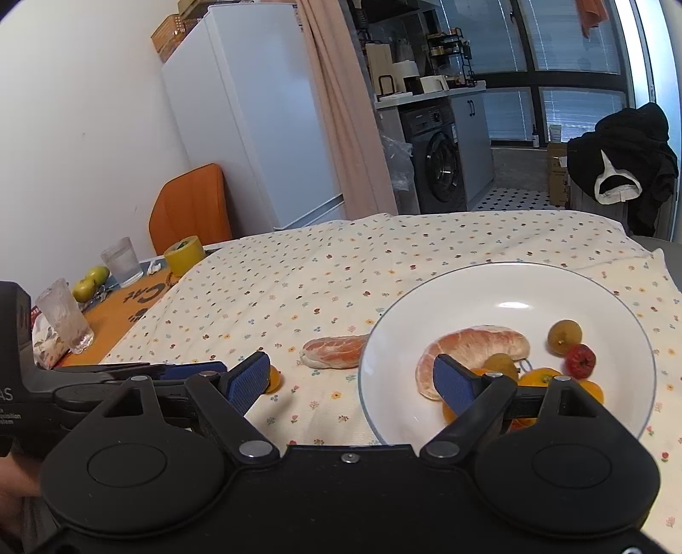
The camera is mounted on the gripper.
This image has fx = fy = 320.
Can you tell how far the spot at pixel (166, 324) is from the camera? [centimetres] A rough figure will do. 38cm
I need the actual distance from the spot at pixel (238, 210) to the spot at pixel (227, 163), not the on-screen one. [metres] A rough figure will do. 0.19m
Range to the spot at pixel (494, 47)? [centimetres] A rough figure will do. 188cm
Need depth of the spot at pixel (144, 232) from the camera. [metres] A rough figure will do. 1.17m
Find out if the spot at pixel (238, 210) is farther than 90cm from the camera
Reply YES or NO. YES
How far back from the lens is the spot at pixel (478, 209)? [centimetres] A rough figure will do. 216cm
